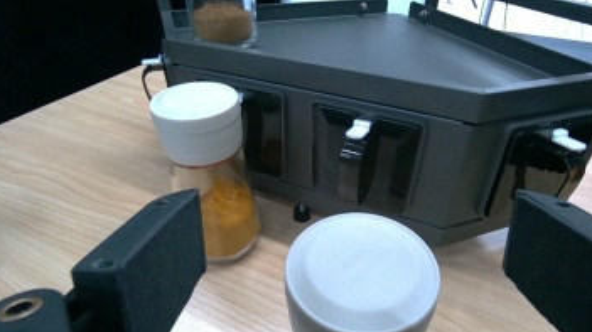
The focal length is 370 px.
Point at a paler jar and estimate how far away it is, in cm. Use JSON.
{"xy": [194, 107], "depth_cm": 23.1}
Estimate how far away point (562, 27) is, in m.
2.480
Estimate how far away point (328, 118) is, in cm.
26.8
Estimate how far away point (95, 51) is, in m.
1.261
